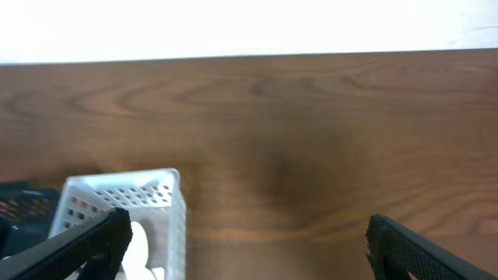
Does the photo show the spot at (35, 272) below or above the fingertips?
below
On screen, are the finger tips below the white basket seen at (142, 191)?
yes
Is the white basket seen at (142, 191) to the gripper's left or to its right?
left
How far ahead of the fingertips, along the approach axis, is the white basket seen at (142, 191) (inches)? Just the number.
7.2
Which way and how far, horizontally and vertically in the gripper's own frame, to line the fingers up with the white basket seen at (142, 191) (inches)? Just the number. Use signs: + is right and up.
-5.1, -4.6
